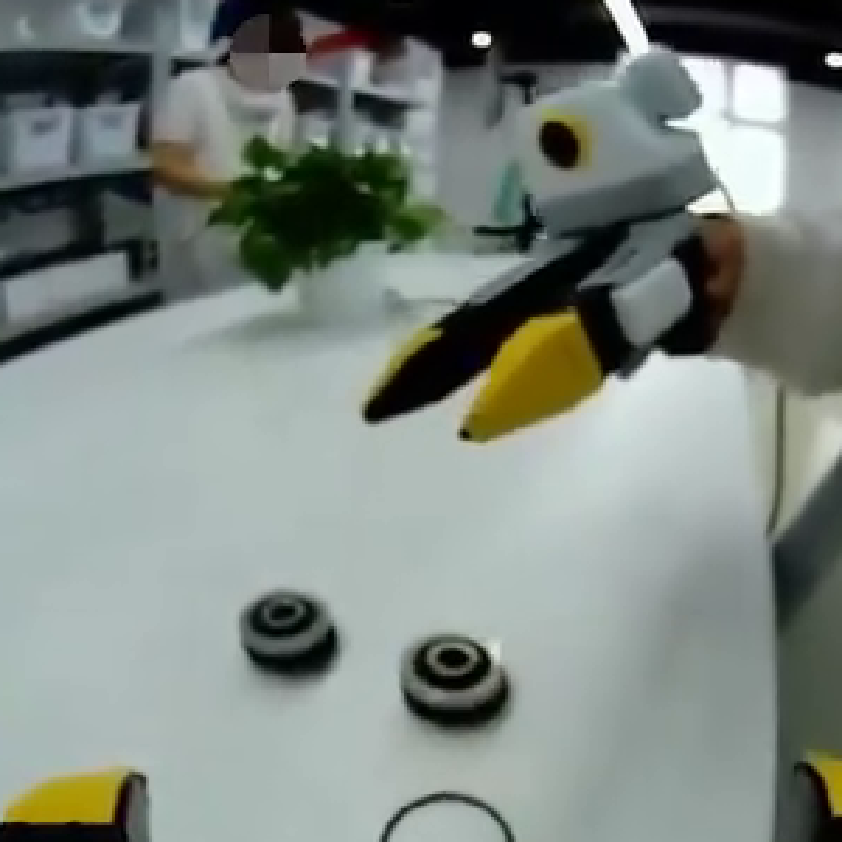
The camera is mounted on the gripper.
Compared with the small metal wheel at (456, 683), the plant sits to the left in the photo.
the on-screen vertical direction for getting the plant to the small metal wheel is down
the depth move for the plant to reach the small metal wheel, relative to the camera, is closer
